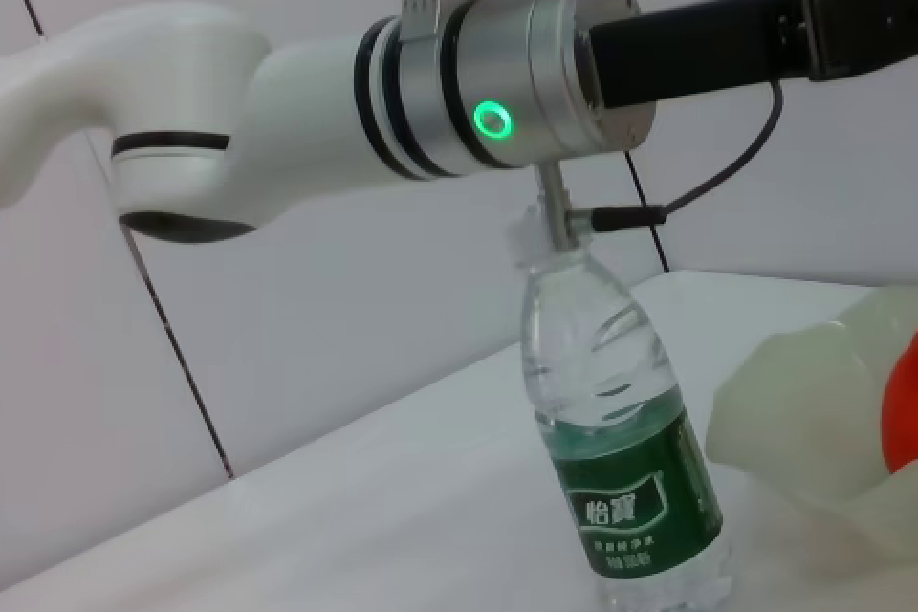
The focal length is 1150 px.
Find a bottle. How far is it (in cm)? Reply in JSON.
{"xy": [618, 437], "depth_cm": 44.9}
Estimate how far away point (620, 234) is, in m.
1.020
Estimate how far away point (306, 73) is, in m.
0.410
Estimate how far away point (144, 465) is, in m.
0.852
